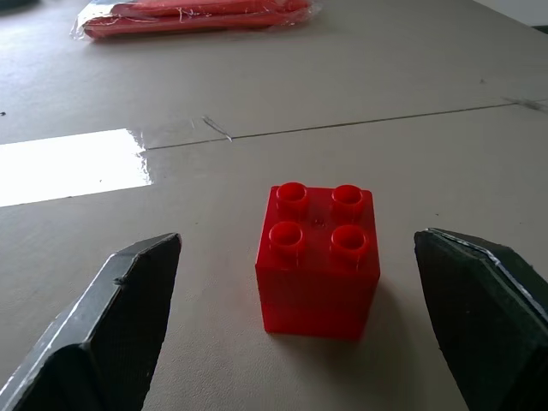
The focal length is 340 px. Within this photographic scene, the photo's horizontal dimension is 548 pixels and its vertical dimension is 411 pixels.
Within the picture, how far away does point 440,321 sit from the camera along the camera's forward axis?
84 millimetres

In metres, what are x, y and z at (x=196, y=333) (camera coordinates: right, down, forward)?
(-0.025, 0.044, 0.115)

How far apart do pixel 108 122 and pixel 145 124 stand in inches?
1.02

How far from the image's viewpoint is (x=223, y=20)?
0.309 meters

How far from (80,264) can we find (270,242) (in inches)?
3.63

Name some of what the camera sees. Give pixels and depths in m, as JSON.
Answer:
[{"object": "flat red packet", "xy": [197, 14], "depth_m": 0.307}]

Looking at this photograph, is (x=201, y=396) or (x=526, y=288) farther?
(x=201, y=396)

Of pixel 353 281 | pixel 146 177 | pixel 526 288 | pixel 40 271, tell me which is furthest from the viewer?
pixel 146 177

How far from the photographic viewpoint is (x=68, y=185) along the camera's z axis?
175mm

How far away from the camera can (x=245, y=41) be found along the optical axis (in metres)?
0.302

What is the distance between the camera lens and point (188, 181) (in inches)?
6.82

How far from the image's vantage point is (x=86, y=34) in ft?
1.071

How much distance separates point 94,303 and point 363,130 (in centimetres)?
17.4

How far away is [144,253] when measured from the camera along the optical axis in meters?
0.077

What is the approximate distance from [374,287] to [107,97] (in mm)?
229

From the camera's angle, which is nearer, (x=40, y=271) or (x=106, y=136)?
(x=40, y=271)

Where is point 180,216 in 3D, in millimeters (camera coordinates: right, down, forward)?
(-41, 5, 157)

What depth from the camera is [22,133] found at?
21.2 cm
